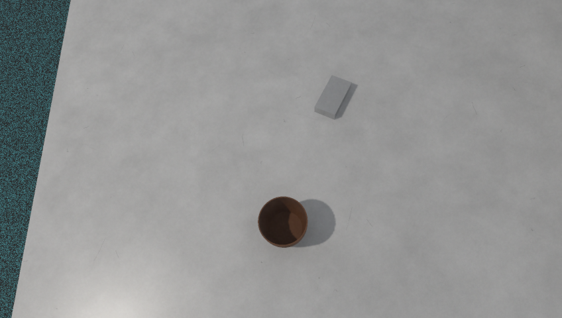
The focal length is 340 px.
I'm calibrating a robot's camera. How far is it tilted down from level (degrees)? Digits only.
67

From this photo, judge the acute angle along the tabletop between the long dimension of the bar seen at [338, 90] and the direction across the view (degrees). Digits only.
62

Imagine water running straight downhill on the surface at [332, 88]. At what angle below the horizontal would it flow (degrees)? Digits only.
0

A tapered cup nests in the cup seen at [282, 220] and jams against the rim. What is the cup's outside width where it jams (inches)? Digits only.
2.3

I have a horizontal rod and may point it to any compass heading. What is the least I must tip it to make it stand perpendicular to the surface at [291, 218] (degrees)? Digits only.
89

